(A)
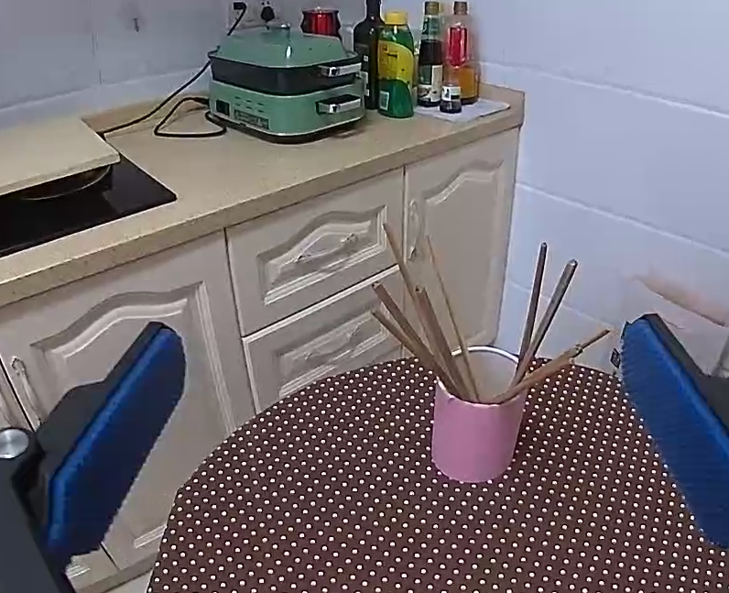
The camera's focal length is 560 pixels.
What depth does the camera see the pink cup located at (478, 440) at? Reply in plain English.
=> The pink cup located at (478, 440) sits about 0.473 m away.
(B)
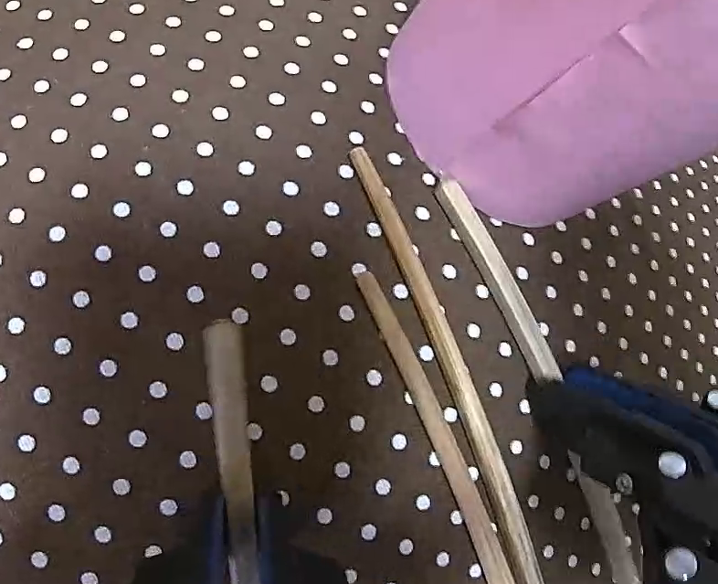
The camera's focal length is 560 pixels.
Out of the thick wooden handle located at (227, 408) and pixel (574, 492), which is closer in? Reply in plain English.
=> The thick wooden handle located at (227, 408) is the nearer one.
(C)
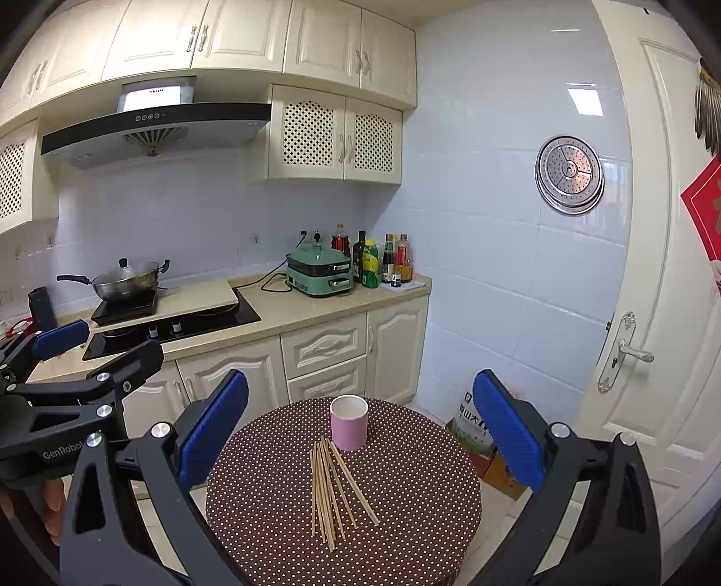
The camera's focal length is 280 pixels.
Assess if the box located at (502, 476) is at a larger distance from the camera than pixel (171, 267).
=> No.
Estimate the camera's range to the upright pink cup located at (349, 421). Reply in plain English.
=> I'd estimate 0.521 m.
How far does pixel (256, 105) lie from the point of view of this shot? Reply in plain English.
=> About 0.748 m.
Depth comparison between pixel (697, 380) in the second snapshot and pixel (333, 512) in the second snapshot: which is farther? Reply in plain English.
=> Pixel (697, 380) in the second snapshot, it's more distant.
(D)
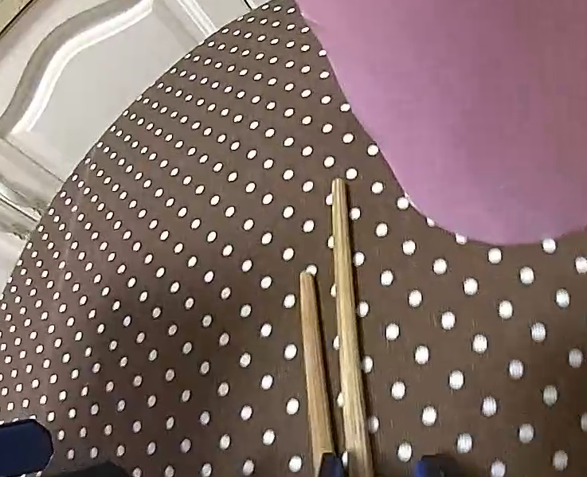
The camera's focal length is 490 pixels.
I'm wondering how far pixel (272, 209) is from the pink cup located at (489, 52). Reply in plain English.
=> They're about 0.109 m apart.
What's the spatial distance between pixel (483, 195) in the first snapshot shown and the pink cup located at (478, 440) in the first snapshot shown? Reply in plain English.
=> It's about 0.923 m.
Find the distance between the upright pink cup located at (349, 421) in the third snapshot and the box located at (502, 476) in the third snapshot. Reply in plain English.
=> Looks like 0.933 m.
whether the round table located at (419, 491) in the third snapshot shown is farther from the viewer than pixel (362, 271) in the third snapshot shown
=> No.
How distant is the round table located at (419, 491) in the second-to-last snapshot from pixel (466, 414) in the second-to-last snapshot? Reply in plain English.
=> roughly 0.768 m
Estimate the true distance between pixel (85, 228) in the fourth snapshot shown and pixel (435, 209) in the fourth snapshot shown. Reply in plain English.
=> I'd say 0.172 m.
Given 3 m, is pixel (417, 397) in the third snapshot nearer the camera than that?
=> Yes.
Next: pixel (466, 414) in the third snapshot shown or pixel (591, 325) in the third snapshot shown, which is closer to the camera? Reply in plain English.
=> Pixel (591, 325) in the third snapshot shown.
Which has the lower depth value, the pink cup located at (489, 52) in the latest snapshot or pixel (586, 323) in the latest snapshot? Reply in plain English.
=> The pink cup located at (489, 52) in the latest snapshot is closest.
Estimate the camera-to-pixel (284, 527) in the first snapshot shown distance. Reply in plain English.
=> Roughly 0.468 m from the viewpoint.
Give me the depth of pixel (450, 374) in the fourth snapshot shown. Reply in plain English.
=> The depth is 0.114 m.
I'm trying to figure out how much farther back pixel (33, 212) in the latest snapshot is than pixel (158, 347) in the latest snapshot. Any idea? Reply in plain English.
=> 0.444 m.
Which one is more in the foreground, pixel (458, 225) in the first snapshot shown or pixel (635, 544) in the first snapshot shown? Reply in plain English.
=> Closer: pixel (635, 544) in the first snapshot shown
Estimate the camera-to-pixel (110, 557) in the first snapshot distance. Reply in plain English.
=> Its depth is about 0.965 m.
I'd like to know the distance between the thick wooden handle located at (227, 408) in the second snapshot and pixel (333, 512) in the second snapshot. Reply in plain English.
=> Approximately 0.039 m.
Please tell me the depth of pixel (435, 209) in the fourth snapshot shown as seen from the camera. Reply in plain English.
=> About 0.131 m from the camera.
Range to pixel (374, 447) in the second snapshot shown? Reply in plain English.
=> I'd estimate 0.141 m.
